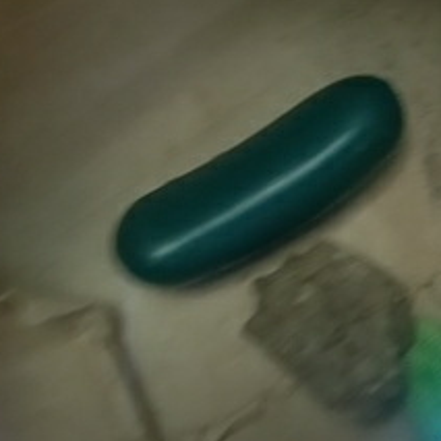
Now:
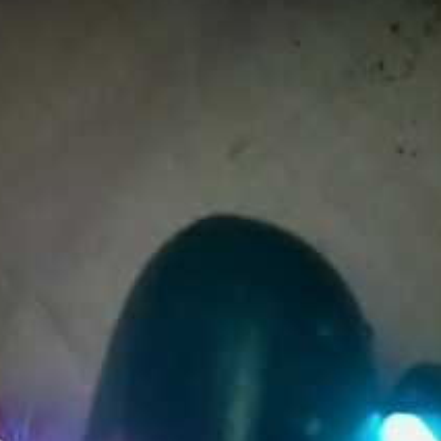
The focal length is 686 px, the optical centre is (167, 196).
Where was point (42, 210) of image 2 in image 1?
[197, 50]
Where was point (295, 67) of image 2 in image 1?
[312, 5]
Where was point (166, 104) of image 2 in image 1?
[255, 13]
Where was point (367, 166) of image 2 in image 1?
[333, 54]
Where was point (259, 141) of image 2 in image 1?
[291, 36]
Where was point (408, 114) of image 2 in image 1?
[356, 35]
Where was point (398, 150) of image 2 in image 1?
[347, 49]
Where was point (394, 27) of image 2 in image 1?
out of view
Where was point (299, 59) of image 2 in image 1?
[315, 2]
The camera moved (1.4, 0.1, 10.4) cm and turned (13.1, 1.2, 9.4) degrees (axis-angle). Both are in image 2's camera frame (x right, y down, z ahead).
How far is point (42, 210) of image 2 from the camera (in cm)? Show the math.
In image 1: (197, 50)
Lens distortion: small
Corrected for the turn = (197, 50) rotated by (-13.1, -1.2, -9.4) degrees = (171, 207)
Disparity in x = 171 - 42 = 129 px
Pixels from centre = 171 - 167 = 4 px
Depth = (focal length * move right - pixels from centre * move ahead) / disparity = (686 * 1.4 - 4 * 10.4) / 129 = (960.4 - 41.6) / 129 = 918.8 / 129 = 7.1 cm
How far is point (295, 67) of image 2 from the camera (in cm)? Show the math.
In image 1: (312, 5)
Lens distortion: small
Corrected for the turn = (312, 5) rotated by (-13.1, -1.2, -9.4) degrees = (273, 147)
Disparity in y = 147 - 67 = 80 px
Pixels from centre = 147 - 196 = -49 px
Depth = (focal length * move down - pixels from centre * move ahead) / disparity = (686 * 0.1 - (-49) * 10.4) / 80 = (68.6 - (-509.6)) / 80 = 578.2 / 80 = 7.2 cm
